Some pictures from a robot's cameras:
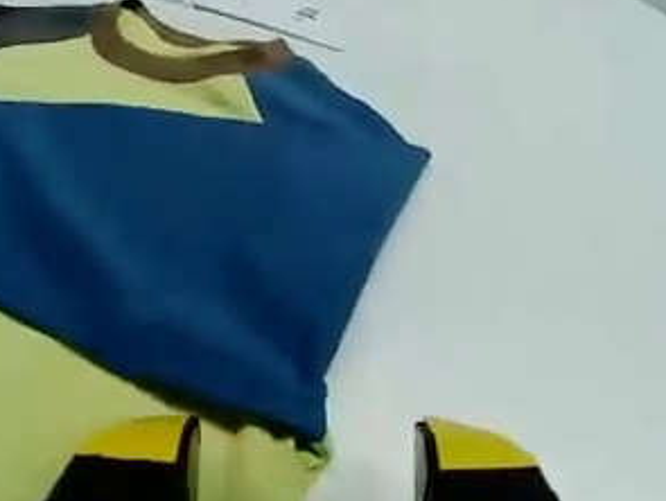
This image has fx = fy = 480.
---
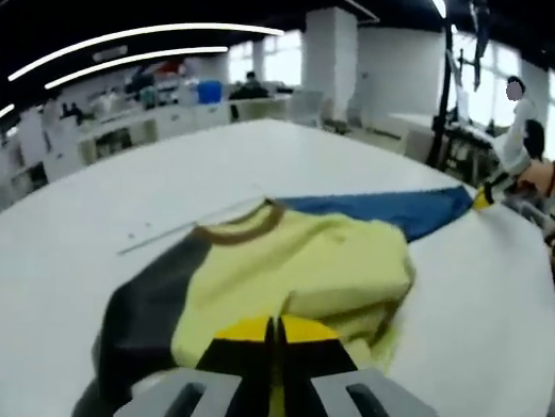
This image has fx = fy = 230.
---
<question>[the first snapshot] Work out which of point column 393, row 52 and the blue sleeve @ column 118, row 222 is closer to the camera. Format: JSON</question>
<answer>{"result": "blue sleeve @ column 118, row 222"}</answer>
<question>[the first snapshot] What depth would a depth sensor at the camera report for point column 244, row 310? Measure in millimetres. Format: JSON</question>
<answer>{"result_mm": 159}</answer>
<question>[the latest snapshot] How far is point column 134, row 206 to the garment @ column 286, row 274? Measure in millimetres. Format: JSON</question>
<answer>{"result_mm": 304}</answer>
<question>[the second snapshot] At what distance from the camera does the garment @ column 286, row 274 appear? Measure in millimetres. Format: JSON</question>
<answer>{"result_mm": 223}</answer>
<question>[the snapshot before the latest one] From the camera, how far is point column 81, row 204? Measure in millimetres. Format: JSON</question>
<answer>{"result_mm": 172}</answer>
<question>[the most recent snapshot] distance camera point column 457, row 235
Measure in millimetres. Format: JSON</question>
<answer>{"result_mm": 281}</answer>
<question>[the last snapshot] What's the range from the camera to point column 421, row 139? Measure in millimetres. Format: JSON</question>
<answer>{"result_mm": 1560}</answer>
